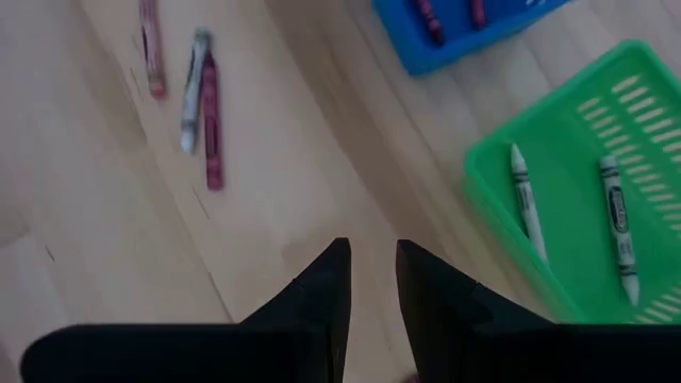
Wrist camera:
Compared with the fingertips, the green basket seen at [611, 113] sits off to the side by 14.8 centimeters to the right.
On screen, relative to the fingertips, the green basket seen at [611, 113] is higher.
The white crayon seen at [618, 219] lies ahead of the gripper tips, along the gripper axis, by 9.7 centimeters.
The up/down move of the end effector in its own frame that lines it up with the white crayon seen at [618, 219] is 3.3 centimeters down.
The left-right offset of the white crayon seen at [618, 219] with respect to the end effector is 15.8 centimeters to the right.
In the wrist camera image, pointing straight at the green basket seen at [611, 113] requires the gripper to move up.
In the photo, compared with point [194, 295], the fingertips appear higher.
